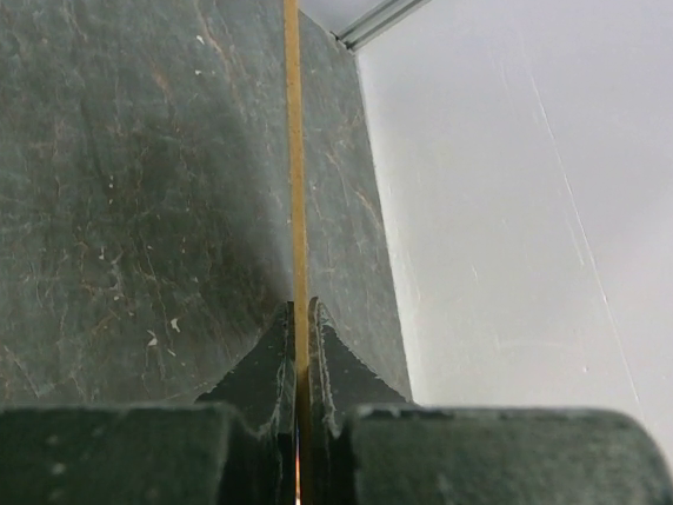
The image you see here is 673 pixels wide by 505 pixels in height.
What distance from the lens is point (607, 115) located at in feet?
2.010

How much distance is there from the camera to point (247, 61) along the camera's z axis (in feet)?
1.927

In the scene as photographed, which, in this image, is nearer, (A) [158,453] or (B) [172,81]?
(A) [158,453]

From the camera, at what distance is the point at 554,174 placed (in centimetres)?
63.5

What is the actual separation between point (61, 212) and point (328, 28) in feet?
2.166

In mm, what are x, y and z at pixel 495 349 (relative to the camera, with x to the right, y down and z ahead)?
(192, 117, 626)

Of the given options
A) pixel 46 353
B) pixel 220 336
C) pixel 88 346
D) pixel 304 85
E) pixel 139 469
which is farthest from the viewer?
pixel 304 85

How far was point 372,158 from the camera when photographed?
0.774m

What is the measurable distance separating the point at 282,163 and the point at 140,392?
314mm

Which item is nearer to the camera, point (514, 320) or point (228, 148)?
point (228, 148)

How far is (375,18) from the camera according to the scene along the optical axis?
85.2cm

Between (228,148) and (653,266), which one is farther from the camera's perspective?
(653,266)

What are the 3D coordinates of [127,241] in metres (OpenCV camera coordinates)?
(-0.160, -0.008, 0.380)

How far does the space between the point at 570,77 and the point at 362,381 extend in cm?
67.7

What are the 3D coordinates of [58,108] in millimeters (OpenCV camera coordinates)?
(-208, -107, 367)

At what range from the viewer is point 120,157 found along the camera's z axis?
399 mm

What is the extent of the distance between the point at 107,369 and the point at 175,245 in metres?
0.119

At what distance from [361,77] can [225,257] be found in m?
0.512

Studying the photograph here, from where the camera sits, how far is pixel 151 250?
39.5cm

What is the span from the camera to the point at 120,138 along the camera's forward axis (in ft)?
1.327

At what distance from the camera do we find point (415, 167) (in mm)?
756

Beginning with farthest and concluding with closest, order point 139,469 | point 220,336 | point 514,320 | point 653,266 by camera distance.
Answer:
point 514,320, point 653,266, point 220,336, point 139,469

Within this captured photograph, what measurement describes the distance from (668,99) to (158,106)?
544 mm
